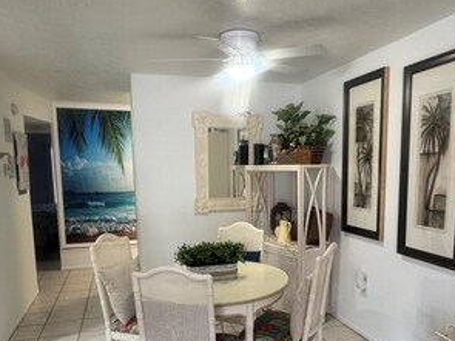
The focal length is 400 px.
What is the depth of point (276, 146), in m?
3.531
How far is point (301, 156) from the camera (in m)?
3.287
